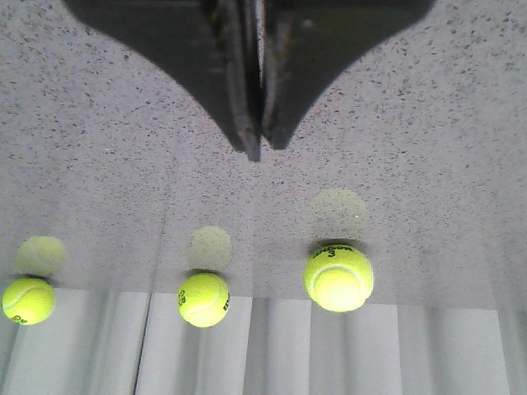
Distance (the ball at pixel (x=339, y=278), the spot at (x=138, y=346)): 38 cm.
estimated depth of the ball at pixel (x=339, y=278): 37 cm.
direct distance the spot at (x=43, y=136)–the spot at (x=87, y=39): 10 cm.
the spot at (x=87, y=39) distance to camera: 19 cm.
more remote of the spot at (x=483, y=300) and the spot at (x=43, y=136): The spot at (x=483, y=300).
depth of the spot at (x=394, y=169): 28 cm.
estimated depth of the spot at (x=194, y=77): 8 cm.
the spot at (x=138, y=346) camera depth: 62 cm.
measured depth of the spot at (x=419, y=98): 22 cm.
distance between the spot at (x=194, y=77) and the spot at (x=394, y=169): 23 cm.
